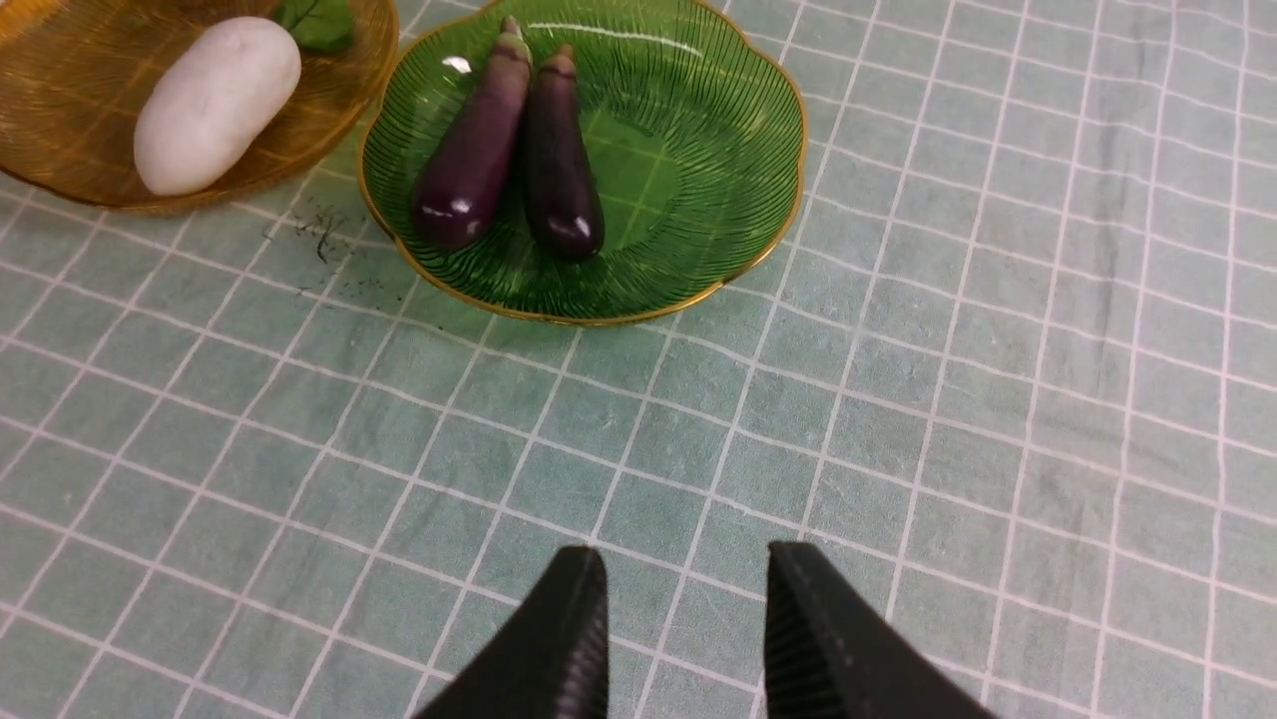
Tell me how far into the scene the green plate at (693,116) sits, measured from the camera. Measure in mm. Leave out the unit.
562
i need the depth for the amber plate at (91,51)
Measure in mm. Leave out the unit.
580
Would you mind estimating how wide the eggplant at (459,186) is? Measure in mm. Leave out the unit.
39
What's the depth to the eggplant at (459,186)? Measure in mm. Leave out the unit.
482
